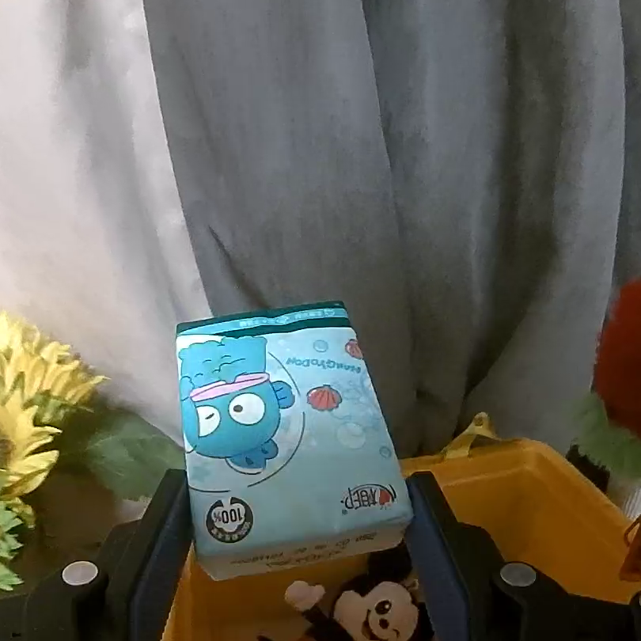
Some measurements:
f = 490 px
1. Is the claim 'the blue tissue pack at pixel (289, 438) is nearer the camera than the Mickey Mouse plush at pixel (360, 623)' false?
no
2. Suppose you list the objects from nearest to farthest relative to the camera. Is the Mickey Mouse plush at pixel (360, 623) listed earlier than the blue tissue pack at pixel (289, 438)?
no
